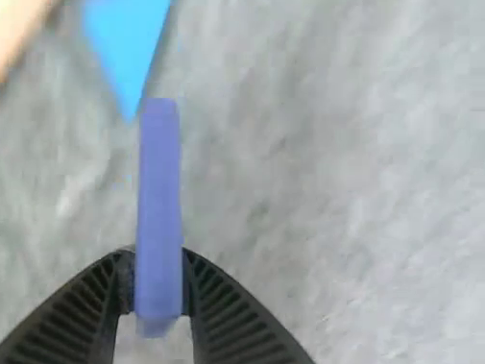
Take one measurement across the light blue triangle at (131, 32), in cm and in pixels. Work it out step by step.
Physical size ≈ 2.5 cm
Edges: (83, 16), (158, 41)
Apparent size = √((158 − 83)² + (41 − 16)²) = 79 px
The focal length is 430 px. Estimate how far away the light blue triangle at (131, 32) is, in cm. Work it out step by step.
Depth = focal length × physical size ÷ apparent size = 430 × 2.5 ÷ 79 = 13.6 cm
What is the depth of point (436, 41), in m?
0.192
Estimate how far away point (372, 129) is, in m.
0.198
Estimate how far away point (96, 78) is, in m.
0.148
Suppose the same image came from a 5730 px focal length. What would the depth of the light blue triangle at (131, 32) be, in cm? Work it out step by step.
Depth = focal length × physical size ÷ apparent size = 5730 × 2.5 ÷ 79 = 181.3 cm
